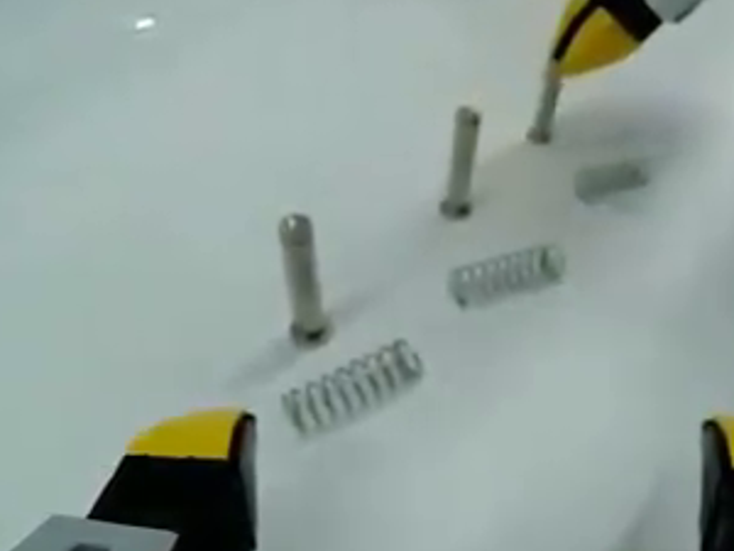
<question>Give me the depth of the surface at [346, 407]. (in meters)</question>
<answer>0.19 meters.</answer>
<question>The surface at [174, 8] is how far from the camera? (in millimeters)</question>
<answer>496 millimeters.</answer>
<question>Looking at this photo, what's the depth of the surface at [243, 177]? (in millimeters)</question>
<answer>285 millimeters.</answer>
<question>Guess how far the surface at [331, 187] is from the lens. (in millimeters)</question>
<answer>279 millimeters.</answer>
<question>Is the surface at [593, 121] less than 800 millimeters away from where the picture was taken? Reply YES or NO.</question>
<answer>YES.</answer>
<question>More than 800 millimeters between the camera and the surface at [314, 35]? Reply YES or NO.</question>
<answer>NO.</answer>
